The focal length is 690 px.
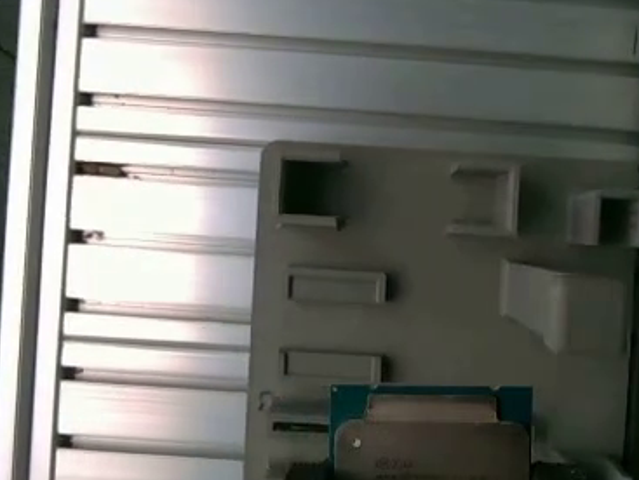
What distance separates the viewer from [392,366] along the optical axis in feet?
1.28

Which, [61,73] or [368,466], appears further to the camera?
[61,73]

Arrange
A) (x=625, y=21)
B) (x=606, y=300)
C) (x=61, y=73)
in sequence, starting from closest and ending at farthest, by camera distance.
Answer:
(x=606, y=300), (x=625, y=21), (x=61, y=73)

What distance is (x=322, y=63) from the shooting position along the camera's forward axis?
39.6cm

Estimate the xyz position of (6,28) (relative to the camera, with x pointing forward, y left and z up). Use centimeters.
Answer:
(125.9, 55.0, 37.3)

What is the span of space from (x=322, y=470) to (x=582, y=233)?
0.857ft

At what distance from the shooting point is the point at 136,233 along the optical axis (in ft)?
1.34

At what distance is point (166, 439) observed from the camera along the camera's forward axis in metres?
0.41

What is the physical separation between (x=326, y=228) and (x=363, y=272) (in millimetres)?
34

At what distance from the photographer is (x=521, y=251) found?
38.4cm

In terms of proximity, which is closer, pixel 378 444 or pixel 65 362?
pixel 378 444

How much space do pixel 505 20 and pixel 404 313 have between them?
179 millimetres

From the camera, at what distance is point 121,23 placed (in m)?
0.41

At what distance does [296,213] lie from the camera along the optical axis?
388 mm

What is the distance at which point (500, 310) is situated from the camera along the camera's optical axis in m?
0.39

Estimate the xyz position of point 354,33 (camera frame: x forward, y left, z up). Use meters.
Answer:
(0.394, -0.020, 0.119)

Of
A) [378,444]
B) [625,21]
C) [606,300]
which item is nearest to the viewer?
[378,444]

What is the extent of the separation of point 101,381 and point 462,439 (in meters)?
0.32

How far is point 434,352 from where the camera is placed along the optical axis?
390 millimetres

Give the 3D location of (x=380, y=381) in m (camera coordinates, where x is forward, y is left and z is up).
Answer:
(0.387, -0.035, -0.080)

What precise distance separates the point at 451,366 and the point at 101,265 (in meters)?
0.21

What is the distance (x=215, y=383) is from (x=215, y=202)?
10.5cm

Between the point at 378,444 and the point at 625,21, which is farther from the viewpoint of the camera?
the point at 625,21
